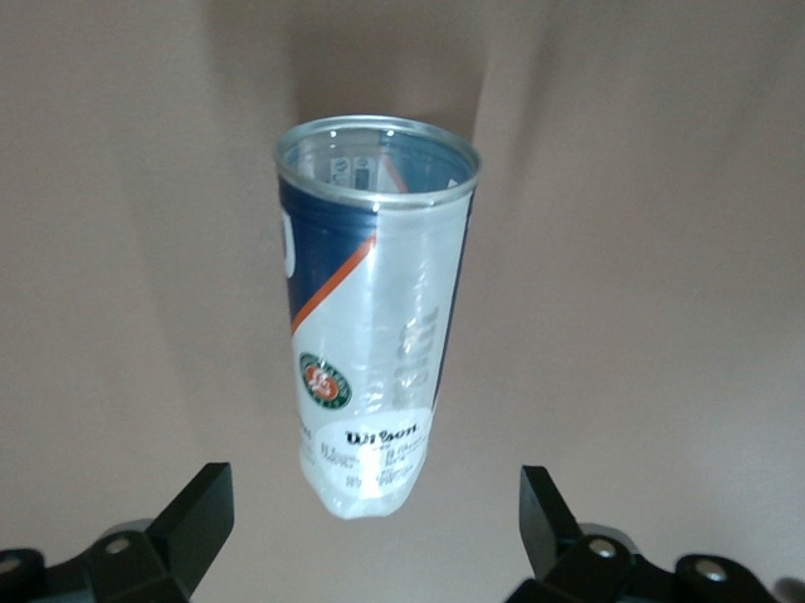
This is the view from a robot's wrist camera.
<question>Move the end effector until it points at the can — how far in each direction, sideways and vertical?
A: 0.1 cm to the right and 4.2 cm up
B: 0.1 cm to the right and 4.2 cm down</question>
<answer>A</answer>
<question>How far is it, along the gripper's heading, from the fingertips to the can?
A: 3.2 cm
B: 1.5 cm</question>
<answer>A</answer>
